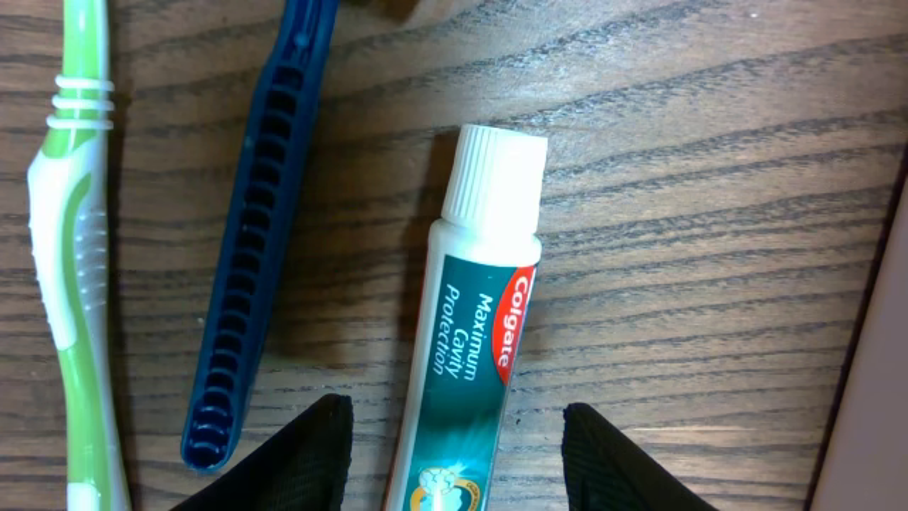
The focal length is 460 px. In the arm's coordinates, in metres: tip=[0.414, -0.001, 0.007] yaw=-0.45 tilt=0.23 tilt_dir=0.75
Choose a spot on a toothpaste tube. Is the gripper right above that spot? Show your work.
Toothpaste tube: at (475, 312)
Where the gripper would land: (451, 420)
Gap right in the image ≈ 0.004 m
Gap up in the image ≈ 0.025 m
Image right, in the arm's axes = (cos(yaw), sin(yaw)) = (cos(-0.45), sin(-0.45)) = (0.900, -0.435)
Image up, in the arm's axes = (-sin(yaw), cos(yaw)) = (0.435, 0.900)
Move = gap right × image right + gap up × image up = 0.004 × (0.900, -0.435) + 0.025 × (0.435, 0.900) = (0.014, 0.021) m
Goal = tip + move = (0.414, -0.001) + (0.014, 0.021) = (0.428, 0.020) m
Distance to move = √(0.014² + 0.021²) = 0.025 m
Lined up (within 0.02 m)? 0.025 ≥ 0.02, so no
